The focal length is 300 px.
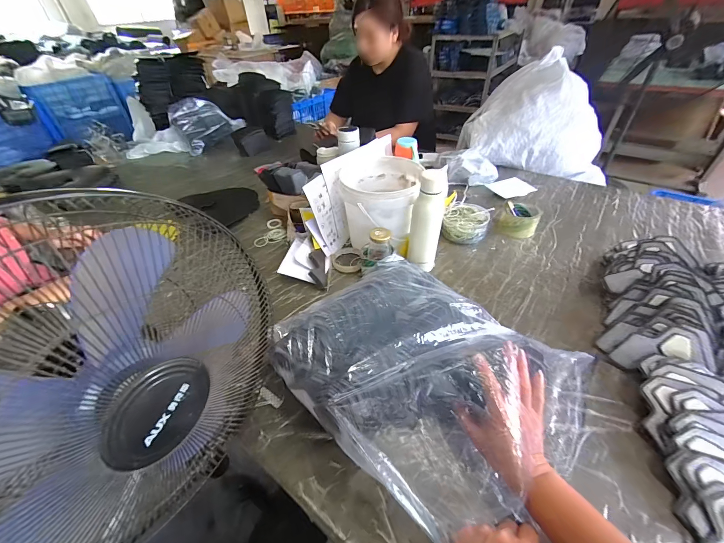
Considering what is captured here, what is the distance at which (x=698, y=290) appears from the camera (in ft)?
1.82

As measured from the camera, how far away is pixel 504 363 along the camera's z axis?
0.41m

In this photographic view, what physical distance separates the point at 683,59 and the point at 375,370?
6.880ft

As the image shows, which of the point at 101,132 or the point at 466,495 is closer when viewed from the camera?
the point at 466,495

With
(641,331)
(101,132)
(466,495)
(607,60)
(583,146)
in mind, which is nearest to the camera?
(466,495)

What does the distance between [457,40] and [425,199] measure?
2284 mm

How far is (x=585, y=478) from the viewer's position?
42.4cm

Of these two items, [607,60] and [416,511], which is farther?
[607,60]

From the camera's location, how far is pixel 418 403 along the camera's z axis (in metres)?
0.46

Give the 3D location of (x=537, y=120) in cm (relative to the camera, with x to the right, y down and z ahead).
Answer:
(57.4, -49.5, 99.4)

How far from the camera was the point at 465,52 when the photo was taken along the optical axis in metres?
2.31

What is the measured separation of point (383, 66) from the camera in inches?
47.44

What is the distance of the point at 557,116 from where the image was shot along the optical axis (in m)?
0.97

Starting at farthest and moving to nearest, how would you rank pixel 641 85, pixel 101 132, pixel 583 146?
pixel 641 85 > pixel 101 132 > pixel 583 146

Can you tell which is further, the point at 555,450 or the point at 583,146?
the point at 583,146

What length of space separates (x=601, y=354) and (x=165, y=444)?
70.1 cm

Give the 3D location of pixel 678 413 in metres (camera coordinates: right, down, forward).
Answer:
(0.466, 0.209, 0.448)

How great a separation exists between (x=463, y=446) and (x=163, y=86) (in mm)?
1802

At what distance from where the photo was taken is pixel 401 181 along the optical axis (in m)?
0.82

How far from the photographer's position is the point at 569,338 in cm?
59.5

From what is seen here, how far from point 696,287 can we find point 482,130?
30.20 inches

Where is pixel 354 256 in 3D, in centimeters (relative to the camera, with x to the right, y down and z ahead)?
(-2.0, -3.9, 79.6)

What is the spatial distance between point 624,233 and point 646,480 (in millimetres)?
623
